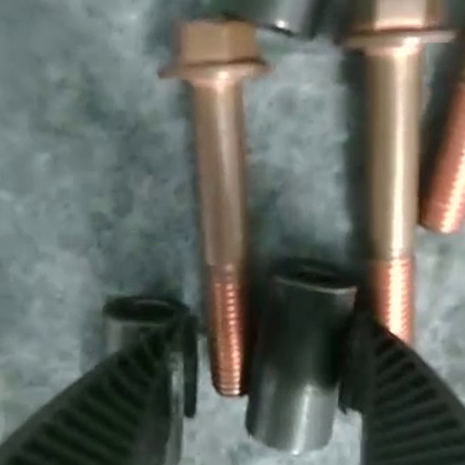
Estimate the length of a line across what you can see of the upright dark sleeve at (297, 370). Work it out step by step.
Actual size ≈ 3.7 cm
Opposite edges: (286, 451), (313, 260)
Apparent size = √((313 - 286)² + (451 - 260)²) = 193 px
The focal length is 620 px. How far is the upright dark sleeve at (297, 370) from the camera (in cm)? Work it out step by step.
Depth = focal length × actual size / apparent size = 620 × 3.7 / 193 = 11.9 cm
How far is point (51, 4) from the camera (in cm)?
12.4
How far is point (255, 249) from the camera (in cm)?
12.7
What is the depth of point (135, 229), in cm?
13.1
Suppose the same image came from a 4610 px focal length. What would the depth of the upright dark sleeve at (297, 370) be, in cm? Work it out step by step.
Depth = focal length × actual size / apparent size = 4610 × 3.7 / 193 = 88.4 cm
